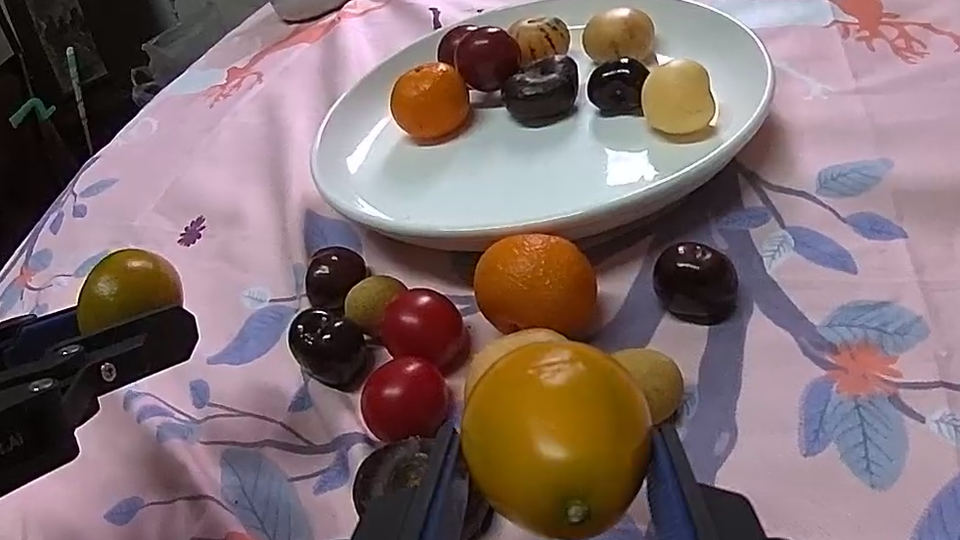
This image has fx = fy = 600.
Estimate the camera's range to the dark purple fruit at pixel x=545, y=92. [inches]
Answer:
12.5 in.
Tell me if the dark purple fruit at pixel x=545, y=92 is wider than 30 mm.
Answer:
Yes.
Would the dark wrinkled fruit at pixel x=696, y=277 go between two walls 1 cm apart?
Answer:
No.
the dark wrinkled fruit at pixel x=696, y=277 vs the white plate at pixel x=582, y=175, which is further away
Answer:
The white plate.
